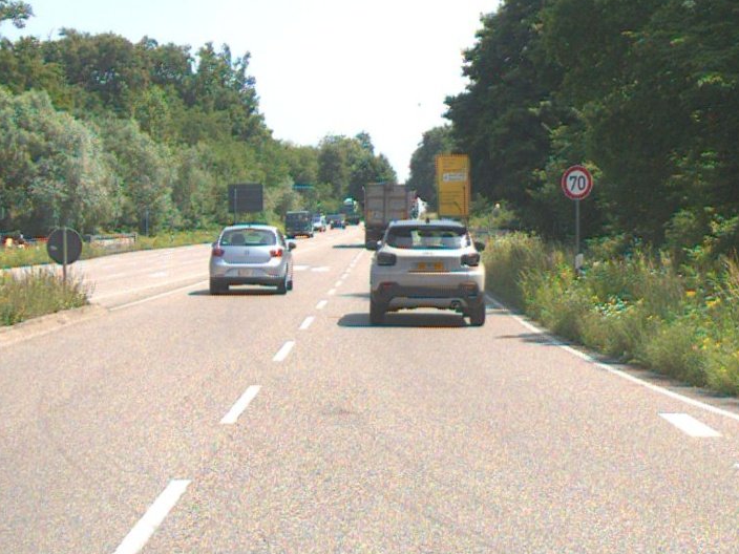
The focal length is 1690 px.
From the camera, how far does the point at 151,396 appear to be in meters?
15.3

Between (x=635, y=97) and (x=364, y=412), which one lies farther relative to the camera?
(x=635, y=97)

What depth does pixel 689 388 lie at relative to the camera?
16.4 meters

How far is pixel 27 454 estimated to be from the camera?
1141 cm

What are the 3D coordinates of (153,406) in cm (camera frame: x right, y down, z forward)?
(-182, 104, 1444)

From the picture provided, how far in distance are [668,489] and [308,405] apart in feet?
16.4

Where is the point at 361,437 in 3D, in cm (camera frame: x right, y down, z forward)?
(-5, 112, 1253)

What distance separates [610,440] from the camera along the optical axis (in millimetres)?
12451

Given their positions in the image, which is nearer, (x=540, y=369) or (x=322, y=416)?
(x=322, y=416)

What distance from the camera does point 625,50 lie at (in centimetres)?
3489

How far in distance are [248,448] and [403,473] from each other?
149 cm

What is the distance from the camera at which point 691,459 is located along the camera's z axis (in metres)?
11.4

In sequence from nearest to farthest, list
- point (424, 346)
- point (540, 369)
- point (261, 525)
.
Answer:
point (261, 525) → point (540, 369) → point (424, 346)

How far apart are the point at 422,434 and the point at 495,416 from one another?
4.54ft

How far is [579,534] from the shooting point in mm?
8694

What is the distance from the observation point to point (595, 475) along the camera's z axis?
1067 cm

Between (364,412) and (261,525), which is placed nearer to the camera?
(261,525)

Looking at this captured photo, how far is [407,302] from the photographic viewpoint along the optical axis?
81.2 ft

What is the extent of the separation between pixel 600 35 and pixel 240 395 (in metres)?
22.9

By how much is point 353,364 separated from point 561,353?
309 centimetres

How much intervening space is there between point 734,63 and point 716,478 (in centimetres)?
1862

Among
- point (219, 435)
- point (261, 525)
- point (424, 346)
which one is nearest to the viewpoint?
point (261, 525)

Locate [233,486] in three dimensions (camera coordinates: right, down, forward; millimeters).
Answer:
(-802, 1175, 10103)
